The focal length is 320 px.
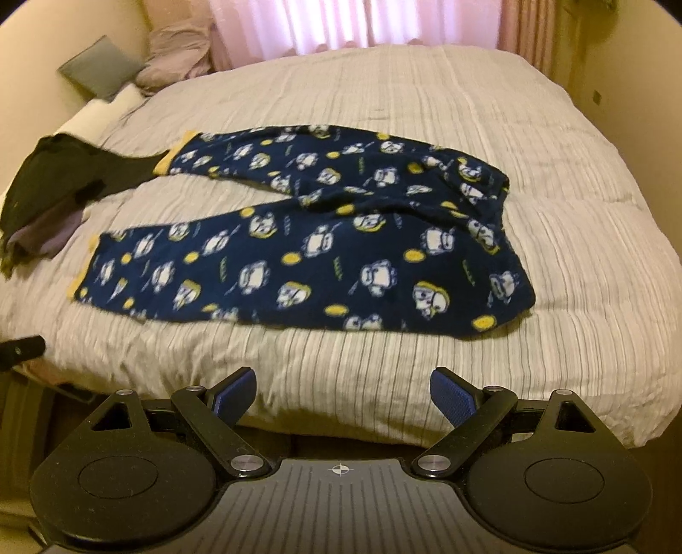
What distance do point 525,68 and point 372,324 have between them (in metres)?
1.332

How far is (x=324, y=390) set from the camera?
37.2 centimetres

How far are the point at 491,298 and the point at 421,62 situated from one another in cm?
112.5

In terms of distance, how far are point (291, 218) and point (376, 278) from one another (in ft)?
0.621

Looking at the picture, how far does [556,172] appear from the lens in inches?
22.28

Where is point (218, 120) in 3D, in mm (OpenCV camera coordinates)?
(-436, -587, 895)

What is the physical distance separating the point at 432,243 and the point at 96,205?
87.9cm

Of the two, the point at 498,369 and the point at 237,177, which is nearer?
the point at 498,369

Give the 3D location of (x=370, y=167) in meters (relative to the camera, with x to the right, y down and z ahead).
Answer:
(0.043, -0.247, 0.580)

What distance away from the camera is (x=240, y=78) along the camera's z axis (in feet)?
3.707

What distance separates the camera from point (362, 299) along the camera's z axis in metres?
0.412

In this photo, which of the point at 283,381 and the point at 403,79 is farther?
the point at 403,79

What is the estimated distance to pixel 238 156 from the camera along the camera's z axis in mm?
665

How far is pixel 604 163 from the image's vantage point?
1.869 feet

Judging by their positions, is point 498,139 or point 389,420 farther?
point 498,139

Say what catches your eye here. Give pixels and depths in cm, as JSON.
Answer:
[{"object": "trousers", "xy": [307, 252], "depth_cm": 47.6}, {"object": "striped bed cover", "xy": [426, 94], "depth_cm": 83.8}]

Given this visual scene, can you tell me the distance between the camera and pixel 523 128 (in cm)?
69.1

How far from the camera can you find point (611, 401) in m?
0.310
